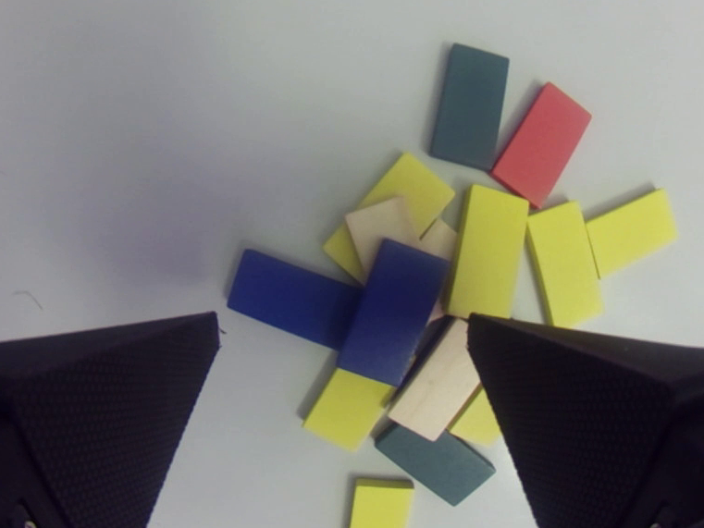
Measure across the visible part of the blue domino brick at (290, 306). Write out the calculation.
Physical size: about 2.1 cm
Opposite edges: (282, 329), (304, 269)
Size in the image = sqrt((304 - 282)^2 + (329 - 269)^2) = 64 px
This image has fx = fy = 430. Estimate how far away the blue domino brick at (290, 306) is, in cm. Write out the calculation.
Distance = focal length * physical size / size in the image = 430 * 2.1 / 64 = 14.1 cm
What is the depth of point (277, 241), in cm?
14.1
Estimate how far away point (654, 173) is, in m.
0.133
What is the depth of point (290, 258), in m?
0.140
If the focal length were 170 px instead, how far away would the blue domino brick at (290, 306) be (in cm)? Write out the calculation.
Distance = focal length * physical size / size in the image = 170 * 2.1 / 64 = 5.6 cm
